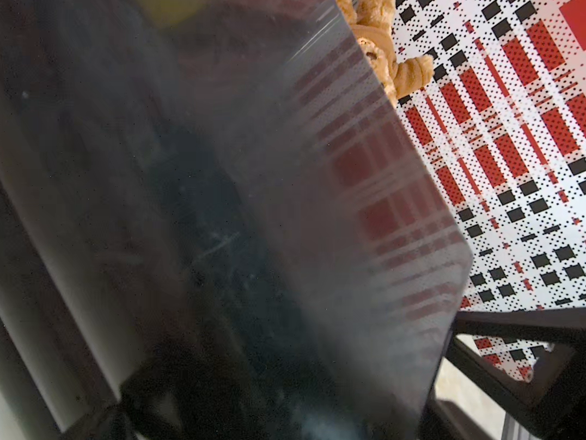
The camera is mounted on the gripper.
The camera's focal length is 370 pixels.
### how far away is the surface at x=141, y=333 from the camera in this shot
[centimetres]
The surface at x=141, y=333 sits about 8.2 cm away.

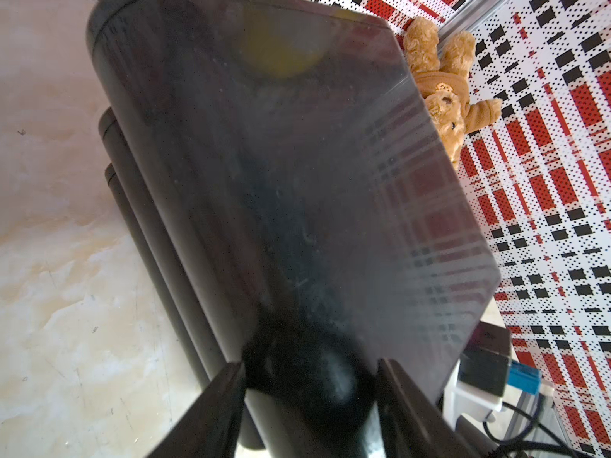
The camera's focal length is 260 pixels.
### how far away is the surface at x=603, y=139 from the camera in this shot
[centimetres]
The surface at x=603, y=139 sits about 44.8 cm away.

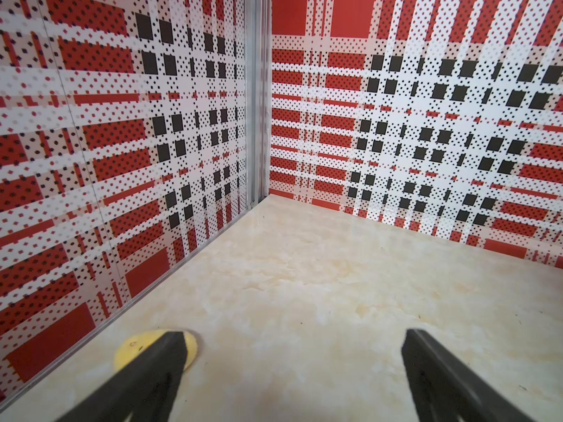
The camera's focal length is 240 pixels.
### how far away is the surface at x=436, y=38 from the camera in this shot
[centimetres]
The surface at x=436, y=38 sits about 36.7 cm away.

